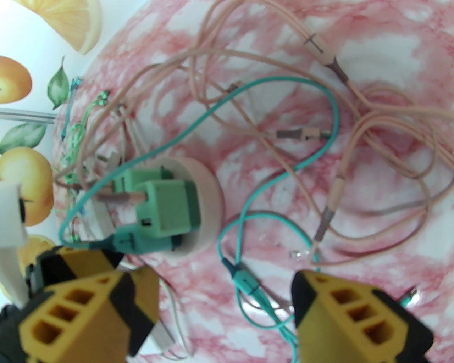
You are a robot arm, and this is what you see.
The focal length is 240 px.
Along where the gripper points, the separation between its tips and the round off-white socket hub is 12cm.
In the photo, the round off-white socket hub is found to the left of the gripper.
